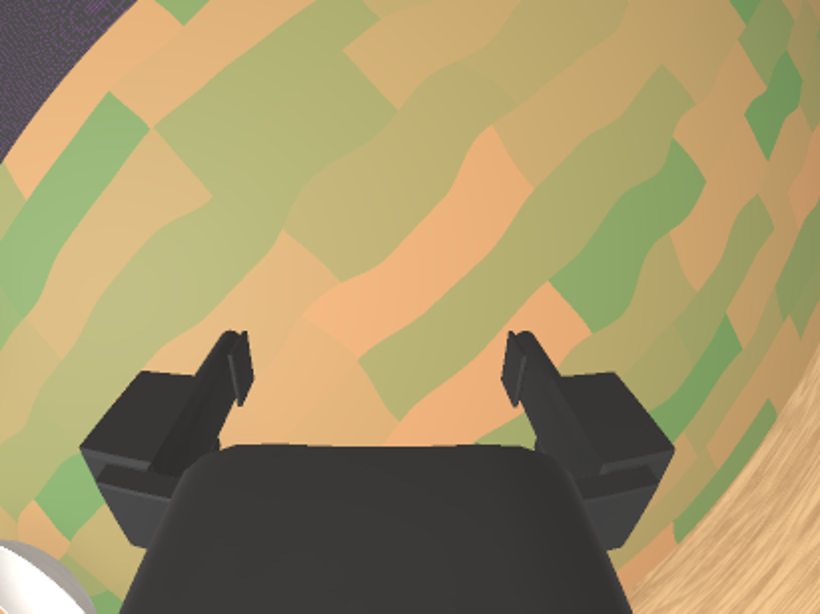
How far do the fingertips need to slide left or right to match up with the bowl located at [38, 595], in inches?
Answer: Left 11.4 inches.
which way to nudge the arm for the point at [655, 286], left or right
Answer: Right.
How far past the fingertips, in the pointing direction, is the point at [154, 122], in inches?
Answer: 4.1 inches.
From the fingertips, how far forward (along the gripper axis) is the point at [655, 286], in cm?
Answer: 10.5 centimetres.
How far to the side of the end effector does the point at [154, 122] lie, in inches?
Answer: Left 4.7 inches.
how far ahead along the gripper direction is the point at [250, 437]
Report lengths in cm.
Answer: 6.5 centimetres.
